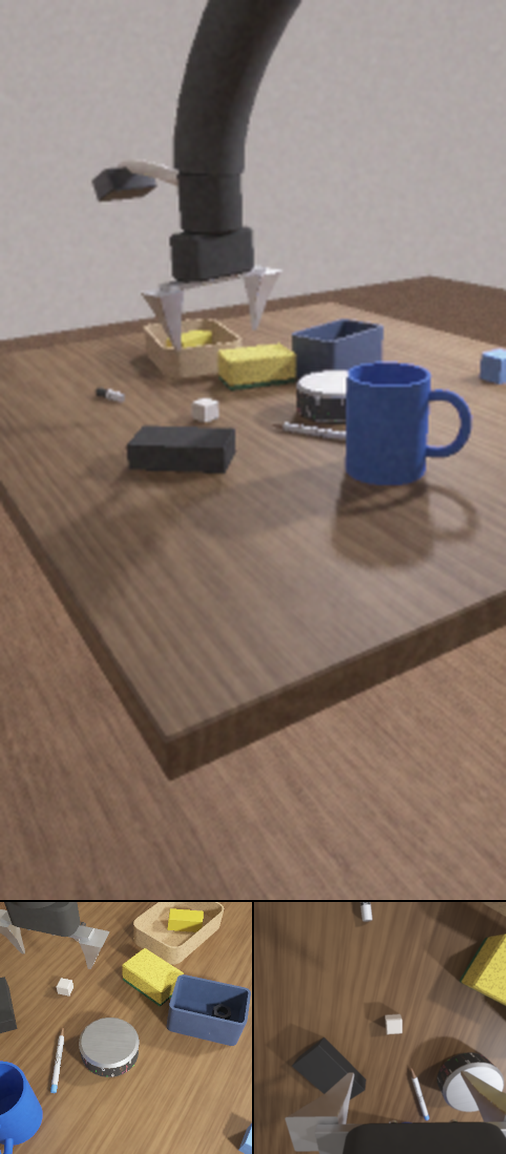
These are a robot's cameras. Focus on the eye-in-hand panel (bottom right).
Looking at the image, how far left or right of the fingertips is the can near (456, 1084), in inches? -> 3 in to the right
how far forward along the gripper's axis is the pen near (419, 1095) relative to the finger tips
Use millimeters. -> 81 mm
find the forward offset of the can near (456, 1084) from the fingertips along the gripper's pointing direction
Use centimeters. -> 6 cm
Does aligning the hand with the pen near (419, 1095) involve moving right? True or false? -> true
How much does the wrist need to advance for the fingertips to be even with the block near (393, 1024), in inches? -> 3 in
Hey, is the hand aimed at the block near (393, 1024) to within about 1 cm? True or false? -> false
